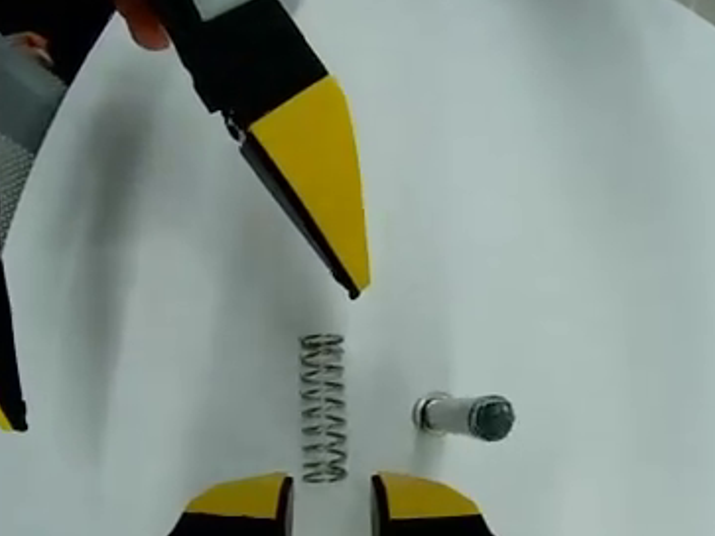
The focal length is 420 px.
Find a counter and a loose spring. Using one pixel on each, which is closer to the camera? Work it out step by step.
Counter: pixel (617, 127), depth ≈ 18.1 cm
Loose spring: pixel (322, 406), depth ≈ 14.1 cm
Depths: 14.1 < 18.1
Closer: loose spring
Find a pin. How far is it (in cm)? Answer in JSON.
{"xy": [463, 414], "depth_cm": 9.5}
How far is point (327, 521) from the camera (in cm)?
13.4
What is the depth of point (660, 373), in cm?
14.4
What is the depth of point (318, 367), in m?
0.15
